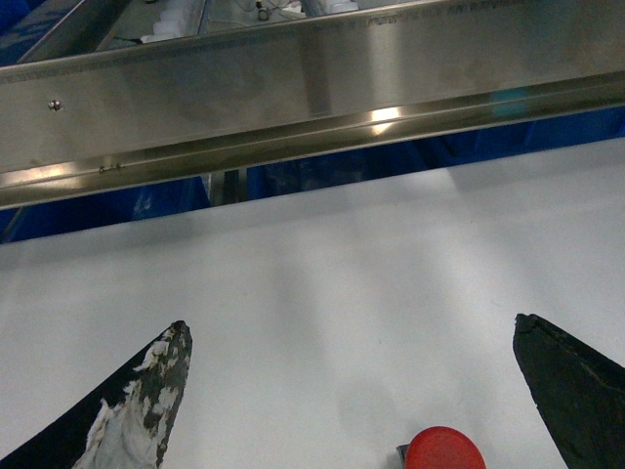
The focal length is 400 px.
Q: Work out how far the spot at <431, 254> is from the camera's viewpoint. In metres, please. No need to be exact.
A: 0.34 metres
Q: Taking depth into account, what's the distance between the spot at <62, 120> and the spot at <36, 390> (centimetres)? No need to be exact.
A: 20 centimetres
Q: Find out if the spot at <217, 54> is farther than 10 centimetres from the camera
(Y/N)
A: Y
